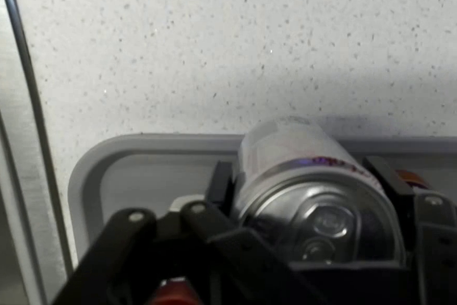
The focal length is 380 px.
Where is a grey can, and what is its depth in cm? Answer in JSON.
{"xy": [312, 202], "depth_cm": 11.7}
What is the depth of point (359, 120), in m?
0.277
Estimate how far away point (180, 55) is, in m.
0.267
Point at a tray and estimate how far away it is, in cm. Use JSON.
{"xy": [143, 169], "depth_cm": 29.8}
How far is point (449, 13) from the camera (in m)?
0.249
